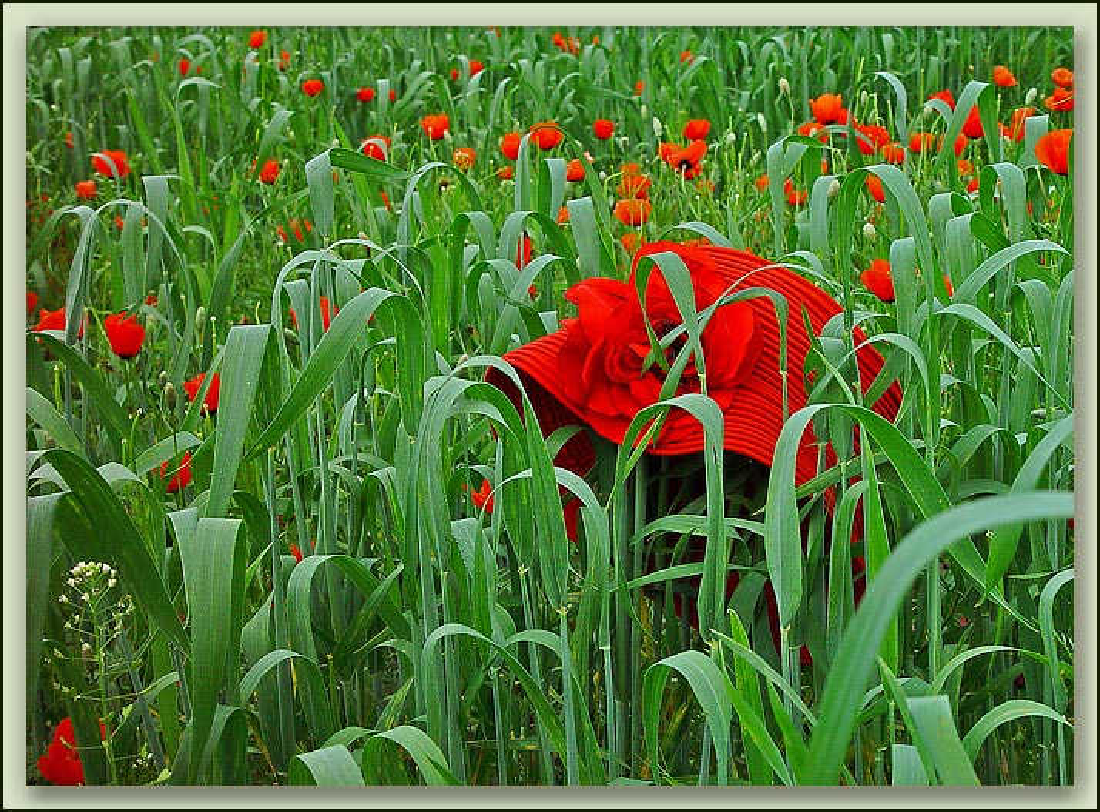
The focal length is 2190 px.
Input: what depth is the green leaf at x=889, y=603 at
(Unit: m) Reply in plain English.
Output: It's roughly 1.4 m from the lens.
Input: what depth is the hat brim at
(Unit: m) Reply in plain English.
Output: It's roughly 2.0 m from the lens.
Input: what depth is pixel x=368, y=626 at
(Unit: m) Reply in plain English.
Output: It's roughly 2.0 m from the lens.
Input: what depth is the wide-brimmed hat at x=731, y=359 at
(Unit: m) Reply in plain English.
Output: It's roughly 2.0 m from the lens.
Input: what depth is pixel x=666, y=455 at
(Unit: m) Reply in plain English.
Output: It's roughly 2.0 m from the lens.
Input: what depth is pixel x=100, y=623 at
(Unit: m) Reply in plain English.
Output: It's roughly 2.1 m from the lens.
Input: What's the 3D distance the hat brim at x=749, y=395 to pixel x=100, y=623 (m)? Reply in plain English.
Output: Looks like 0.7 m.
